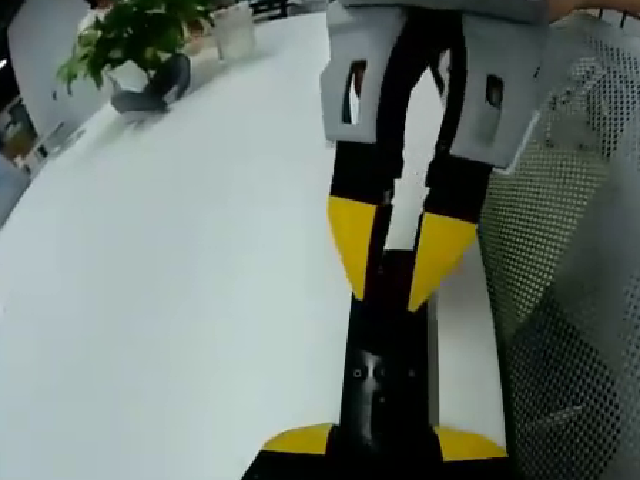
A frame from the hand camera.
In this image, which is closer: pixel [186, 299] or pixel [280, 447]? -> pixel [280, 447]
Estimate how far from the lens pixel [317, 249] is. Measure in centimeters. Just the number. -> 19.9
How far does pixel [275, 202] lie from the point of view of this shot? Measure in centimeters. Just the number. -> 23.6
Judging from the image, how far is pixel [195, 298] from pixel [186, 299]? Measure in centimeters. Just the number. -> 0.9
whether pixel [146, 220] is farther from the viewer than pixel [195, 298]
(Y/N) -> Y
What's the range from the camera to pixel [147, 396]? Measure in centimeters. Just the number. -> 15.4
